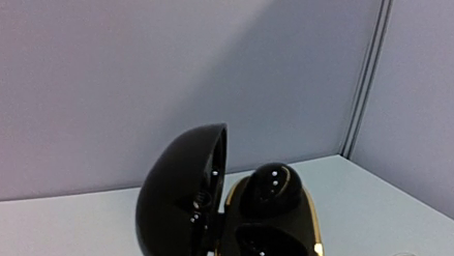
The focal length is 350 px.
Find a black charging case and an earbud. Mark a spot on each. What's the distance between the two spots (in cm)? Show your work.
Black charging case: pixel (268, 252), depth ~ 6.7 cm
Earbud: pixel (272, 190), depth ~ 7.7 cm
Difference across the image ~ 1.1 cm
Depth difference = 7.7 - 6.7 = 1.0 cm
Straight-line distance = sqrt(difference across the image**2 + depth difference**2) = sqrt(1.1**2 + 1.0**2) = 1.5 cm
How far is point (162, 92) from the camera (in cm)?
61.4
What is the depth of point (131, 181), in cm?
63.1
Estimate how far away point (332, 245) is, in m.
0.589
